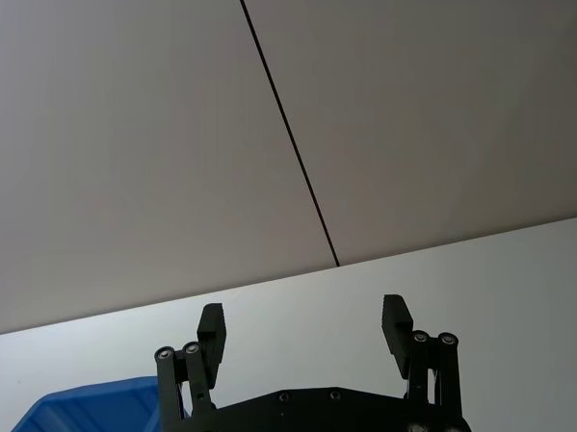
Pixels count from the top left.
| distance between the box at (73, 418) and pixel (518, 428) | 16.9 inches |
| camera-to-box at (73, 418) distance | 16.0 inches |
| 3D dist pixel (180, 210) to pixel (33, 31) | 11.7 inches |
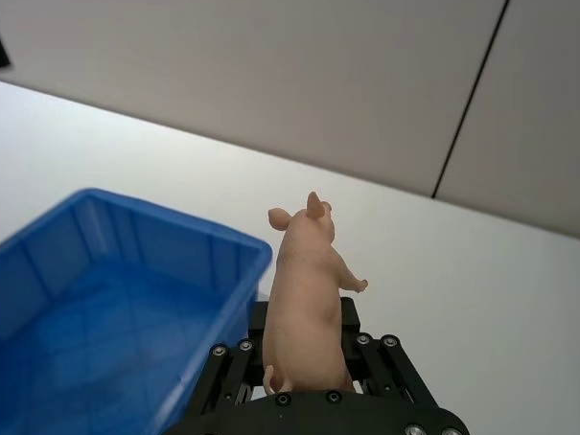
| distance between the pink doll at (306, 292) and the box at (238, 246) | 5.9 inches |
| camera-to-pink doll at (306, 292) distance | 5.8 inches |
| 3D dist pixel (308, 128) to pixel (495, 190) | 9.7 inches |
